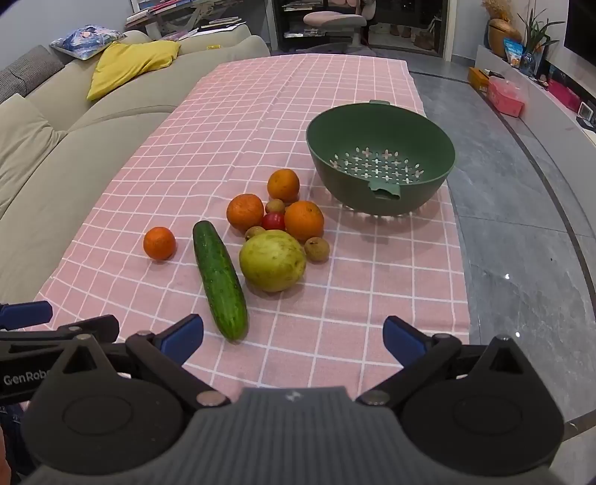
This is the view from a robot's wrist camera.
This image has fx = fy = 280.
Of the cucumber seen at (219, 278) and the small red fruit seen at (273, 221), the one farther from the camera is the small red fruit.
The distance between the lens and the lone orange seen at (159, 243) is 12.6 inches.
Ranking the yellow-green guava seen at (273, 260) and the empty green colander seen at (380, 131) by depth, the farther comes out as the empty green colander.
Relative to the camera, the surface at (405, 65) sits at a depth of 28.2 inches.
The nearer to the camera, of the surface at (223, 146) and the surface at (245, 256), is the surface at (245, 256).
